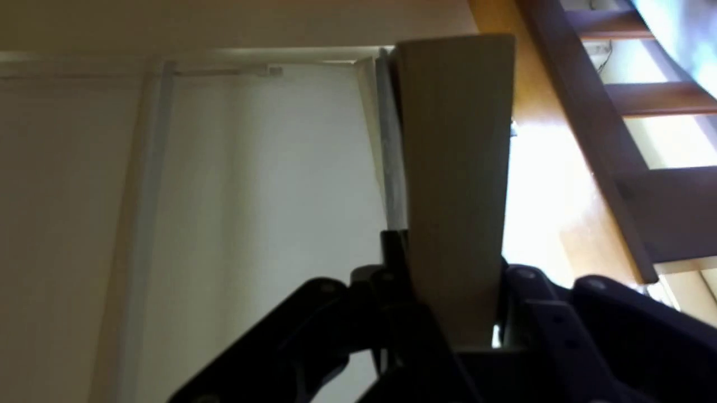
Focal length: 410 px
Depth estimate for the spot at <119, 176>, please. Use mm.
Its depth is about 371mm.
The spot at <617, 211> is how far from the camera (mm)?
That's 297mm.
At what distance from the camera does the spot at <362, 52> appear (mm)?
It's about 496mm away.
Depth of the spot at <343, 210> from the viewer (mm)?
It's 380mm away.
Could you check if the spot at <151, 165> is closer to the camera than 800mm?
yes
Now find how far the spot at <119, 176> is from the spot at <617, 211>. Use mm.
Straight line: 410mm.
